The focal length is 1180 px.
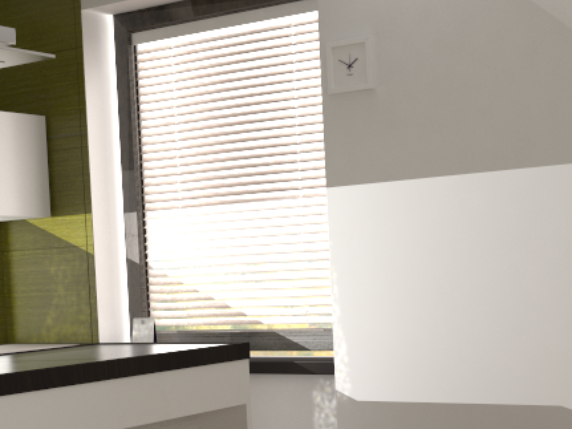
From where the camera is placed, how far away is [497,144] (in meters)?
3.83

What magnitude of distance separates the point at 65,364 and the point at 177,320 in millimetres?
1805

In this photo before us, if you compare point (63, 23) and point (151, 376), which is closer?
point (151, 376)

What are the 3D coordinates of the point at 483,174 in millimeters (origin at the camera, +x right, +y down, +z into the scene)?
(649, -130, 3852)

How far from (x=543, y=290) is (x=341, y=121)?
0.96m

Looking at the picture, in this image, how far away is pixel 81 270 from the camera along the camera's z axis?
5042 mm

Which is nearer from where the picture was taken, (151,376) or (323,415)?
(151,376)

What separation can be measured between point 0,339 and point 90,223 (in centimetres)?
73

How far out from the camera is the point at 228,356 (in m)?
3.66

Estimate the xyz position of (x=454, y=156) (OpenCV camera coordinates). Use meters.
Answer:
(0.56, -0.19, 3.91)

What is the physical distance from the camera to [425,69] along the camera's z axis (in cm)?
398

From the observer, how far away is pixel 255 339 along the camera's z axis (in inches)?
185

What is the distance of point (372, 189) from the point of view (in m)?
4.09

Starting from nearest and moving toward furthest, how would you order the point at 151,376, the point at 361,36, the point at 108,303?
the point at 151,376 < the point at 361,36 < the point at 108,303

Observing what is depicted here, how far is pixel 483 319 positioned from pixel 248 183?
4.31ft

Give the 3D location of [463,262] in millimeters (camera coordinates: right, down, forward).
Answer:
(591, 158, 3888)

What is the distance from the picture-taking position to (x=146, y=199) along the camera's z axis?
511cm

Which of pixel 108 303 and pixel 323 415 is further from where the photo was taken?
pixel 108 303

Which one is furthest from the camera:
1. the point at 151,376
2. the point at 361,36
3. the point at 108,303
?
the point at 108,303

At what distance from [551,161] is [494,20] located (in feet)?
1.64

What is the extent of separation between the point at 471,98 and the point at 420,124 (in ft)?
0.67

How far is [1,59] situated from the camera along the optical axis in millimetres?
3396

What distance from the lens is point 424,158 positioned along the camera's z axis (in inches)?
157
